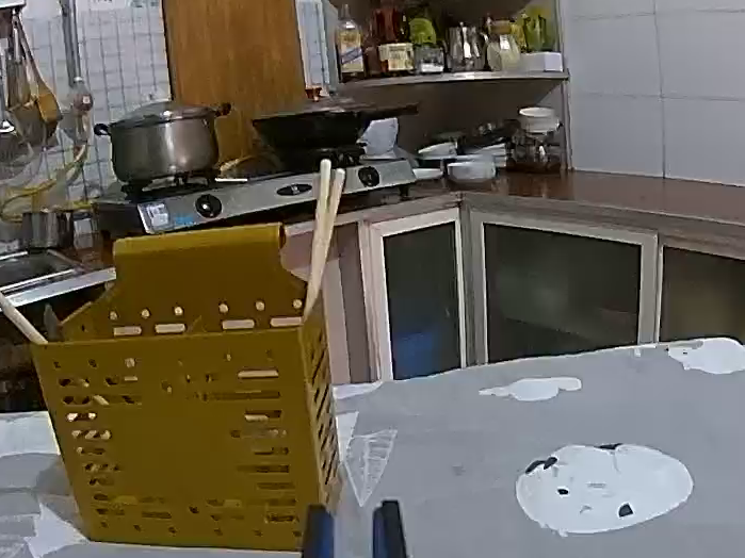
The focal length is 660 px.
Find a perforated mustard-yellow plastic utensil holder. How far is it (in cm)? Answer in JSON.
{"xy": [189, 403], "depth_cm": 32.7}
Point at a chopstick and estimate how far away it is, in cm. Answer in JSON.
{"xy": [29, 330], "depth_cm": 32.0}
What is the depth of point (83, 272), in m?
1.110
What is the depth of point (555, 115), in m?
1.915
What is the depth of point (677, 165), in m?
1.668
